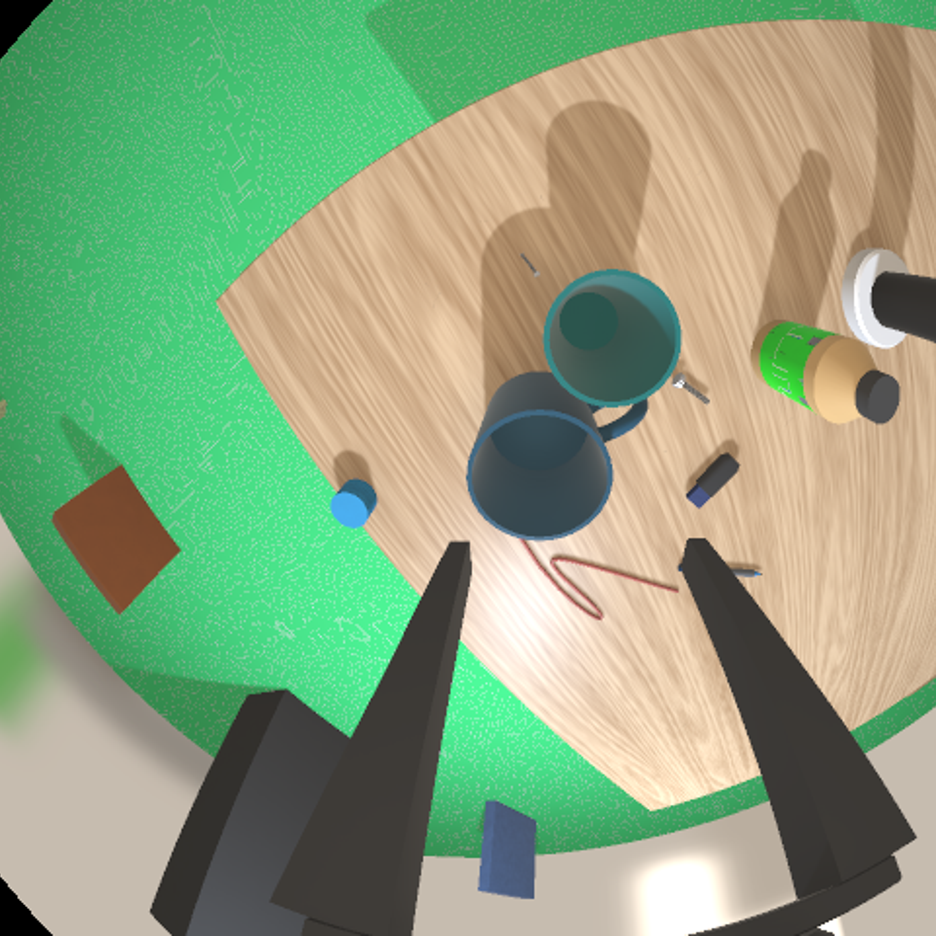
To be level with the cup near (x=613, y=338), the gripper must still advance 19.9 cm.
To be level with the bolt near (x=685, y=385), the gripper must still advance 19.7 cm.
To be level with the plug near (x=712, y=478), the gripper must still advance 19.2 cm.
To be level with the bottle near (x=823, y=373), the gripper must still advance 11.0 cm.
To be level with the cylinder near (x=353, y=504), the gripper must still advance 18.3 cm.
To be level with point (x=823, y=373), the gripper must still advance 11.0 cm.
